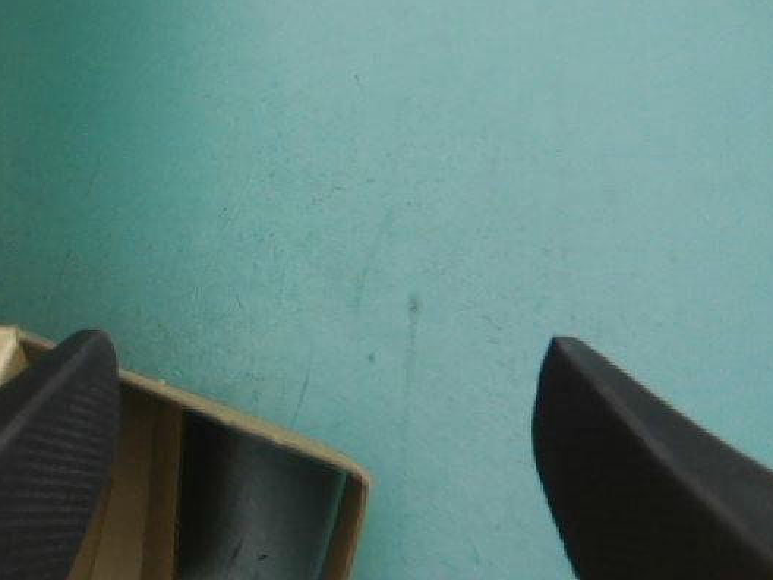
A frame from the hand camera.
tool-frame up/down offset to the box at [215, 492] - Down by 19 centimetres
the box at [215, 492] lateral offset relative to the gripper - Left by 5 centimetres
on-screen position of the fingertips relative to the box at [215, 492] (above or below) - Above
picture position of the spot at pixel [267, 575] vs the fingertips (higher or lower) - Lower
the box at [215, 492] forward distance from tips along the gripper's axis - 18 centimetres
